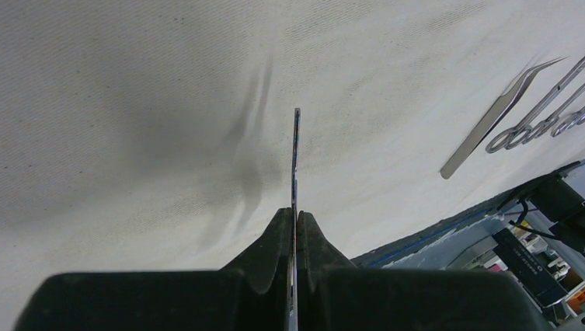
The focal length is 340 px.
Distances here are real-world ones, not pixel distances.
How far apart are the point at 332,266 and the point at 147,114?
7.2cm

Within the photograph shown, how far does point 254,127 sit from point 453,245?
687mm

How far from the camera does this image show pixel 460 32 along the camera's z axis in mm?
147

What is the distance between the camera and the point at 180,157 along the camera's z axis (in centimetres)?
12.5

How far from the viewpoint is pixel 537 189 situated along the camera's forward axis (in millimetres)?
581

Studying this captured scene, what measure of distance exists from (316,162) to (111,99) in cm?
10.2

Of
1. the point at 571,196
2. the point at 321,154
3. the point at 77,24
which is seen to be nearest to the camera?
the point at 77,24

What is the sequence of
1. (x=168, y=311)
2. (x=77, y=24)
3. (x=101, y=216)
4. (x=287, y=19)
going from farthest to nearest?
(x=101, y=216)
(x=287, y=19)
(x=77, y=24)
(x=168, y=311)

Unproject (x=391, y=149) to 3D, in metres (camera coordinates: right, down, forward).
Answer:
(0.060, -0.010, 0.203)

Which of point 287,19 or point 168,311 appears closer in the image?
point 168,311

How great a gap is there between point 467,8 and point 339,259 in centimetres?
11.7

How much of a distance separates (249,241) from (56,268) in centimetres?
9.9

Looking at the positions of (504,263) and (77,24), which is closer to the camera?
(77,24)

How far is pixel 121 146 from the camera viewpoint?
0.358 ft

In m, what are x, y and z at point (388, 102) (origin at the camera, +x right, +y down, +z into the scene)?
(0.047, -0.030, 0.162)

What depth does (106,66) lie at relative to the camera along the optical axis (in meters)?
0.088

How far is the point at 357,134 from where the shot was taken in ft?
0.564

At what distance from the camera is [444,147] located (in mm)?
241

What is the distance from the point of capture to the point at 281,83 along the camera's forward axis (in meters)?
0.121

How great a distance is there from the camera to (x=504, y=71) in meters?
0.194

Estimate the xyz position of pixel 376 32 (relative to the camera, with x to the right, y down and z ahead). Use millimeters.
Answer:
(31, -49, 123)

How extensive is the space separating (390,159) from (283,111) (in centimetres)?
10.6
